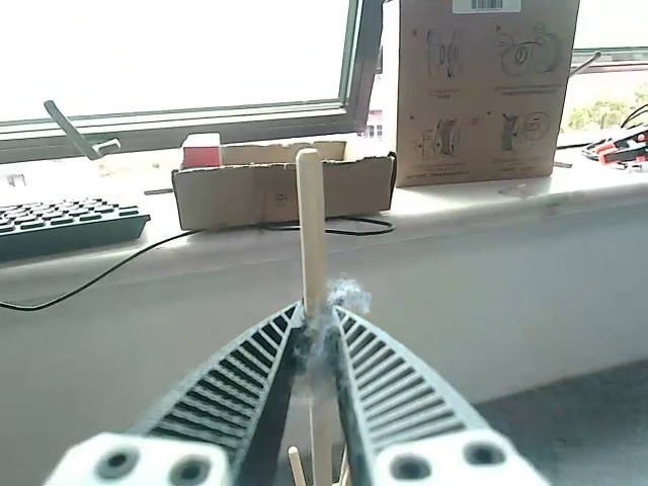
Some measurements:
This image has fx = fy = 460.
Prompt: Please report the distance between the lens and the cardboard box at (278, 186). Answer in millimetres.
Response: Along the camera's viewing axis, the cardboard box at (278, 186) is 377 mm out.

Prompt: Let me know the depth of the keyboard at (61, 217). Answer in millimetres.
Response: In camera coordinates, the keyboard at (61, 217) has a depth of 364 mm.

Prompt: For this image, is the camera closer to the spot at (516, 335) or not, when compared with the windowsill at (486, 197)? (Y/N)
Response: N

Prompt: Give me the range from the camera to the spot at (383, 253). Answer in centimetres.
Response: Seen from the camera, the spot at (383, 253) lies at a depth of 44.7 cm.

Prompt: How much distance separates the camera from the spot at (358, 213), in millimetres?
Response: The z-distance from the camera to the spot at (358, 213) is 399 mm.

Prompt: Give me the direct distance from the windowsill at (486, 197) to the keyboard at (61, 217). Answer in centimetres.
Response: In the real scene, the windowsill at (486, 197) and the keyboard at (61, 217) are separated by 37.6 cm, point to point.

